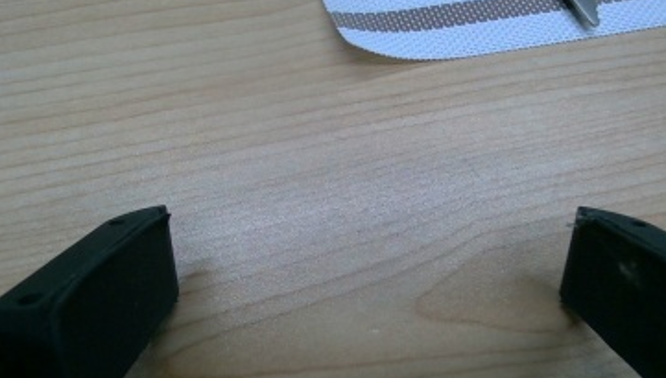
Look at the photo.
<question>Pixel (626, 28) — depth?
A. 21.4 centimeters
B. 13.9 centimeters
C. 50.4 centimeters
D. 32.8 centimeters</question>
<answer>B. 13.9 centimeters</answer>
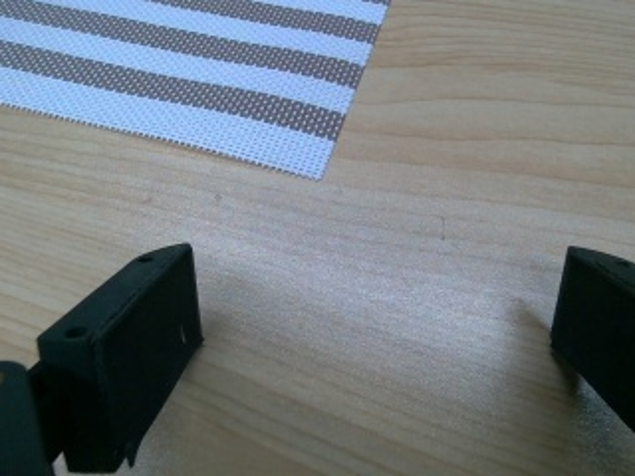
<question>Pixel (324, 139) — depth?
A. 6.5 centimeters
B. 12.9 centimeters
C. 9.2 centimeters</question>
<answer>B. 12.9 centimeters</answer>
